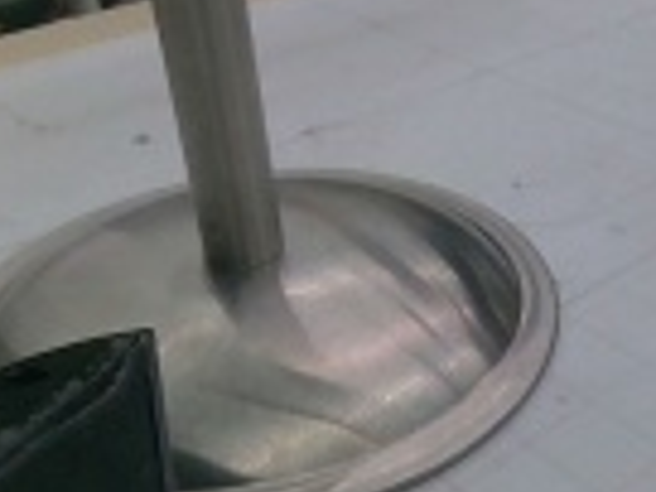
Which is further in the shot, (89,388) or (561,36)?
(561,36)

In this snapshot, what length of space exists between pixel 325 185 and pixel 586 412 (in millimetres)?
119

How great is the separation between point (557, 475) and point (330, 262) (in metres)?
0.091

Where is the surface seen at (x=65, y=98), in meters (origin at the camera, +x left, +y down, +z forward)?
(0.091, -0.052, 0.413)

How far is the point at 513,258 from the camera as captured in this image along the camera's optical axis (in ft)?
0.911

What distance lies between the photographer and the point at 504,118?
0.369 metres

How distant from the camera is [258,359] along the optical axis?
0.250m

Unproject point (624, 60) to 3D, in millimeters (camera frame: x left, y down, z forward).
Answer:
(-118, -75, 410)

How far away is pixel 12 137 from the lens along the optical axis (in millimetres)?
384

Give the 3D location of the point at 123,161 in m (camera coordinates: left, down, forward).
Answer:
(0.063, -0.026, 0.362)

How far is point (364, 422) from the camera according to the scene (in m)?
0.229

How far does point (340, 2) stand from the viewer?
488 mm

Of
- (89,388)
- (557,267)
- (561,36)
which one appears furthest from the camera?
(561,36)

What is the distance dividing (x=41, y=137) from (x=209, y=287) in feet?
0.444

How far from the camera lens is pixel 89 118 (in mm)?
393

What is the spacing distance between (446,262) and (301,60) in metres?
0.173

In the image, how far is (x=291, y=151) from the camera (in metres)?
0.357

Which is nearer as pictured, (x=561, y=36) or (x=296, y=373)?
(x=296, y=373)

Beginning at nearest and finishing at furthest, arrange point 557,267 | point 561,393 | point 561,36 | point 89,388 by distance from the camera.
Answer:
point 89,388 < point 561,393 < point 557,267 < point 561,36

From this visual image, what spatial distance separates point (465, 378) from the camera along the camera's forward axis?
0.783 feet

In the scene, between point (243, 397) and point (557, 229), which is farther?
point (557, 229)

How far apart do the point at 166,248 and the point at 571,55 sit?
20.1 cm

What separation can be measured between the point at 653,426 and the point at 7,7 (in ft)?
3.513
